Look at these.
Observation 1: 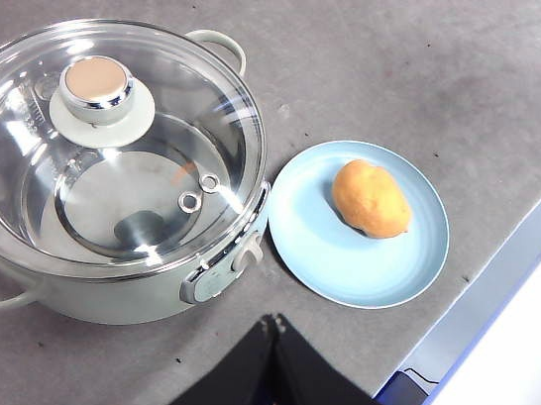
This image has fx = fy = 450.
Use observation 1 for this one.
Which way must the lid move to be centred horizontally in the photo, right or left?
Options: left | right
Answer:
right
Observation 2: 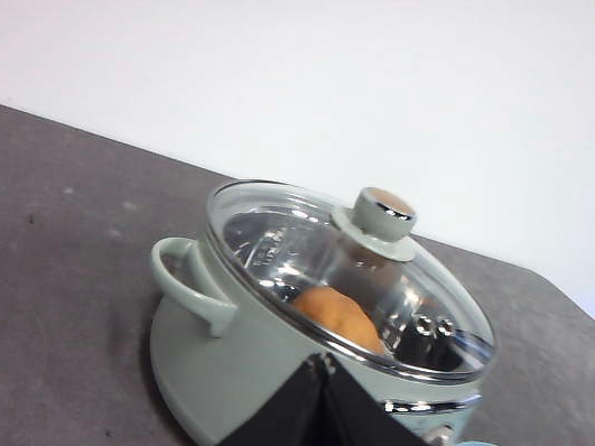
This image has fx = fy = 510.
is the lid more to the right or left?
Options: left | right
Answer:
right
